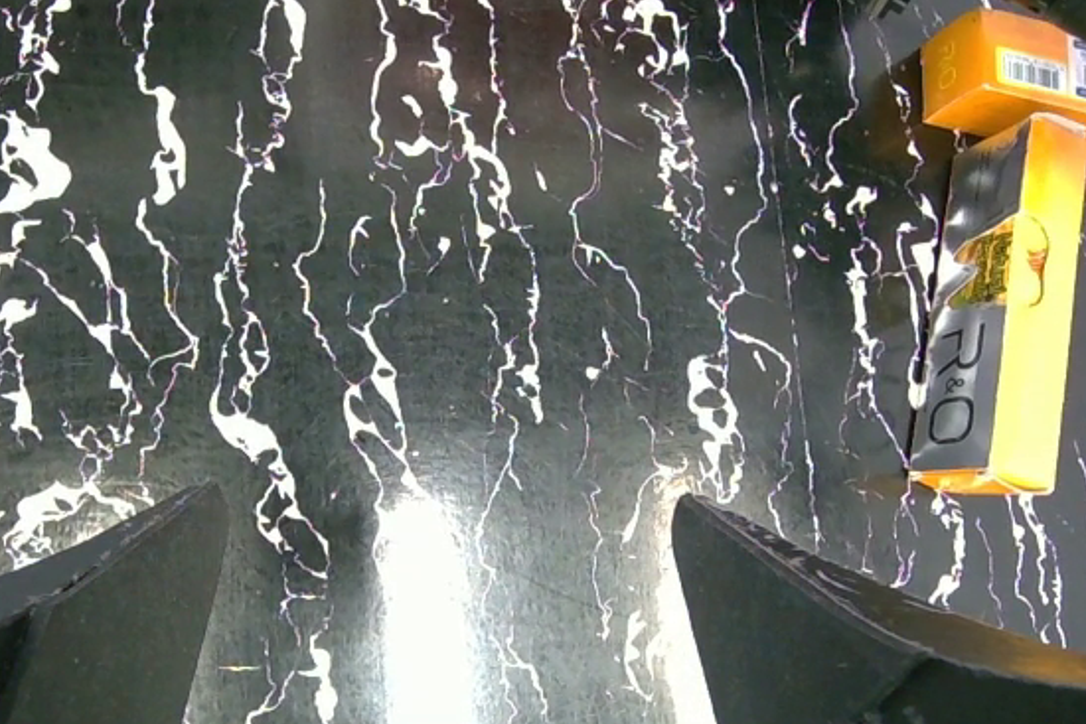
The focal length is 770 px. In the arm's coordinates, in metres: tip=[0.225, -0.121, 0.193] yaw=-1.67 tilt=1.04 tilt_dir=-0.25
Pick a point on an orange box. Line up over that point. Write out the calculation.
Orange box: pixel (998, 70)
Where the gripper would land: (349, 525)
Gap right in the picture ≈ 0.320 m
Gap up in the picture ≈ 0.236 m
Picture right, in the arm's axes = (cos(yaw), sin(yaw)) = (cos(-1.67), sin(-1.67)) = (-0.099, -0.995)
Picture up, in the arm's axes = (-sin(yaw), cos(yaw)) = (0.995, -0.099)
Move = gap right * picture right + gap up * picture up = 0.320 * (-0.099, -0.995) + 0.236 * (0.995, -0.099) = (0.203, -0.342) m
New position = tip + move = (0.225, -0.121) + (0.203, -0.342) = (0.428, -0.463) m
Length of the move = sqrt(0.203^2 + (-0.342)^2) = 0.398 m
Lined up before moving (within 0.02 m)? 0.398 >= 0.02, so no
